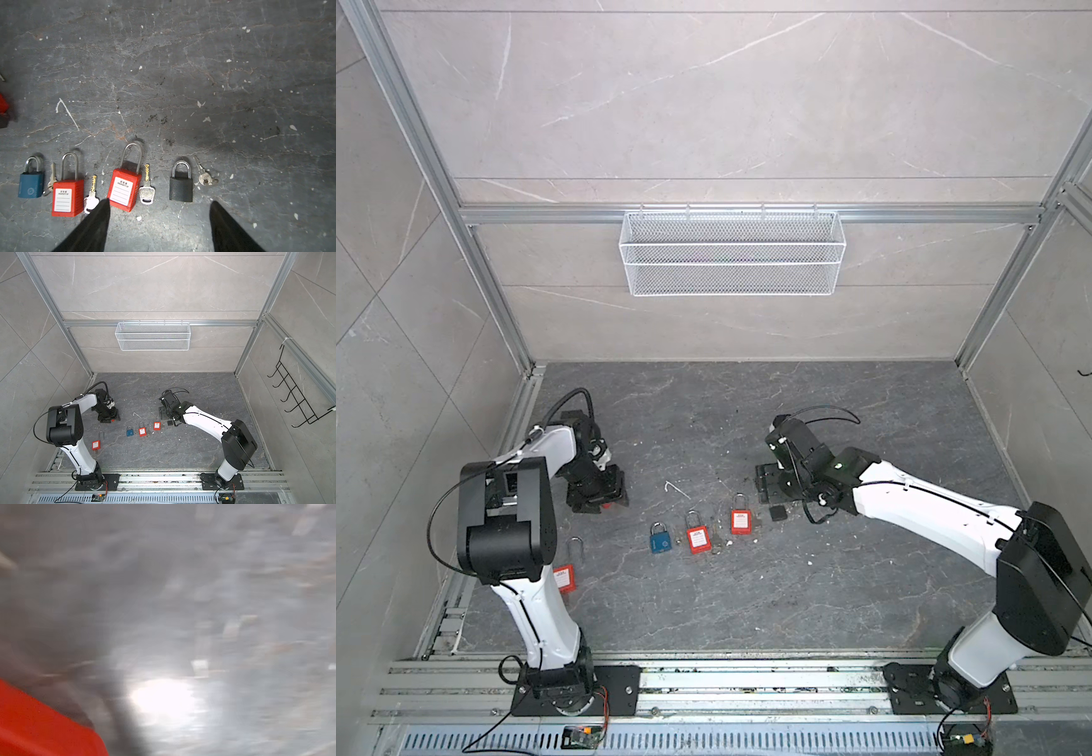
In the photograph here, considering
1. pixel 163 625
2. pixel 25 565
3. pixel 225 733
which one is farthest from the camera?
pixel 225 733

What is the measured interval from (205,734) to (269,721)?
25 millimetres

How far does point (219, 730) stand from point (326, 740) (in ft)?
0.176

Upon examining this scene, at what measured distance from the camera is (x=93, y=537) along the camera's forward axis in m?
0.064

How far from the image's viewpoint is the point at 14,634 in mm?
61

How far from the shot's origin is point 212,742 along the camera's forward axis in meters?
0.107

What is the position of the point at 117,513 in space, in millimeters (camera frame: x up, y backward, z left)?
(23, -64, 11)

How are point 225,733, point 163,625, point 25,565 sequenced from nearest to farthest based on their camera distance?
point 25,565 < point 163,625 < point 225,733

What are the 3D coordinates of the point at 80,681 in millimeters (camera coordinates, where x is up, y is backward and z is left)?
(-12, -74, 22)

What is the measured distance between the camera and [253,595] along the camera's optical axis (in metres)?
0.090

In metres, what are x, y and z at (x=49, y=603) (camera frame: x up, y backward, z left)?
(0.006, -0.063, 0.026)

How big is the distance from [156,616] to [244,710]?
50mm

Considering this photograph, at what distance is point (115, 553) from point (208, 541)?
23 millimetres

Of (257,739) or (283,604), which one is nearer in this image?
(283,604)

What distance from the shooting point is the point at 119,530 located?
0.215 feet

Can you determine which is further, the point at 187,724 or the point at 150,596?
the point at 187,724

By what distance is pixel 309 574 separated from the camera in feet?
0.316

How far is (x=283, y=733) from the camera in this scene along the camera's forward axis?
122mm

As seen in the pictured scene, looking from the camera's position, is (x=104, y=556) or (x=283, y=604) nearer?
(x=104, y=556)

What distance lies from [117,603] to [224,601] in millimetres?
30

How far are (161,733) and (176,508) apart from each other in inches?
2.37

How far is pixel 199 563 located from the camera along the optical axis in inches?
3.08

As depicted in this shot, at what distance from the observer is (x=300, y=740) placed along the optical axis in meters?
0.129
